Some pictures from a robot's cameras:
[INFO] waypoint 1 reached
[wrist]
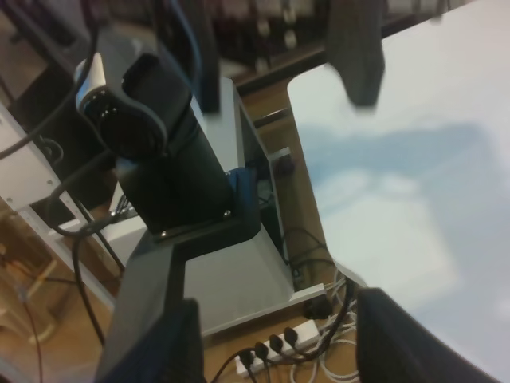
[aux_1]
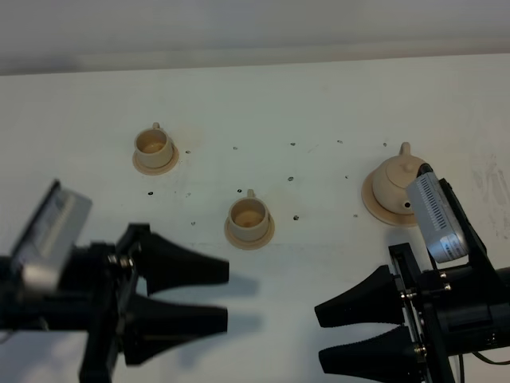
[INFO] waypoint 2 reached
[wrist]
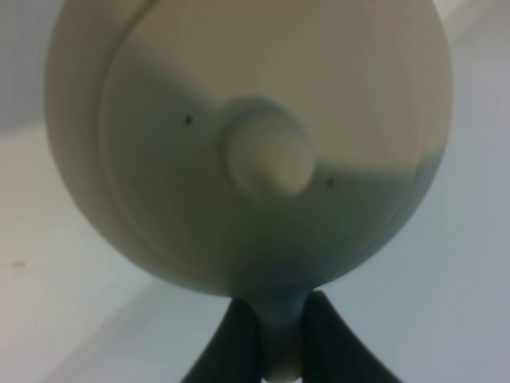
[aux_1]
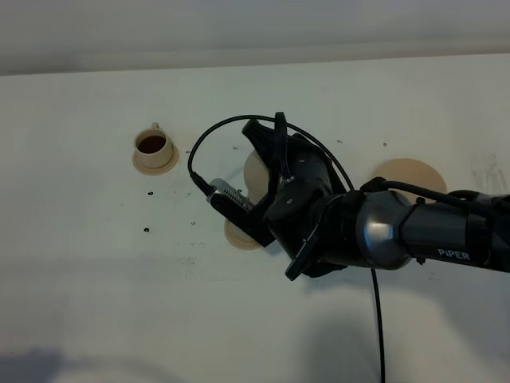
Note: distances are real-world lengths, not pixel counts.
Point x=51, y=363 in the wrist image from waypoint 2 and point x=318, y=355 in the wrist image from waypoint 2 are 38.5cm apart.
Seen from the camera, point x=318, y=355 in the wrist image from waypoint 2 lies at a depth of 8.9cm.
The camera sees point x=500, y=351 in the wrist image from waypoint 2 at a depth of 49.3cm.
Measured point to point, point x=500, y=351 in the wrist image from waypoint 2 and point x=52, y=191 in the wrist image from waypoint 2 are 46.4cm apart.
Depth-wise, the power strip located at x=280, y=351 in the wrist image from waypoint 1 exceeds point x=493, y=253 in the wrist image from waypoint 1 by 64.2cm.
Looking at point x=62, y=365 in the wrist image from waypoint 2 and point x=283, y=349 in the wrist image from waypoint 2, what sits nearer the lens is point x=283, y=349 in the wrist image from waypoint 2.
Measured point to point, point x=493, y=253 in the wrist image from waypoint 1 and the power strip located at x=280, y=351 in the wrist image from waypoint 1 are 71.3cm apart.
